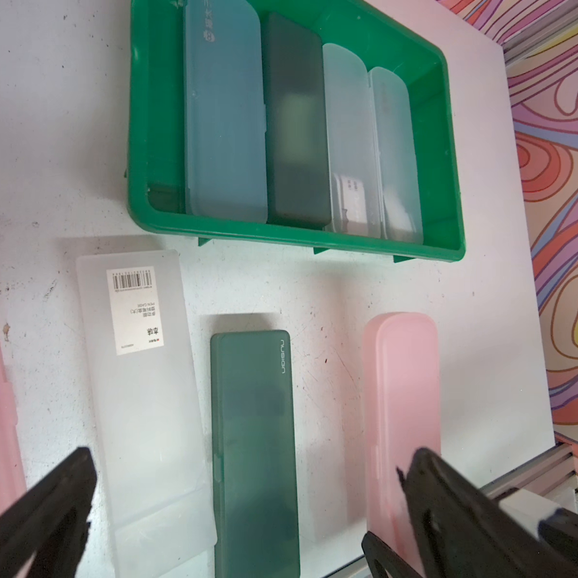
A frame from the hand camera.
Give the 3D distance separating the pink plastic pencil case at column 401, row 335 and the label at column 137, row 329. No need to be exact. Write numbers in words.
twenty-one centimetres

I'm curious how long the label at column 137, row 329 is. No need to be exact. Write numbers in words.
five centimetres

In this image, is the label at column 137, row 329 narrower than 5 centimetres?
yes

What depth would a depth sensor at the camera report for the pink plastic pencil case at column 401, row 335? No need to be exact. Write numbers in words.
twenty-seven centimetres

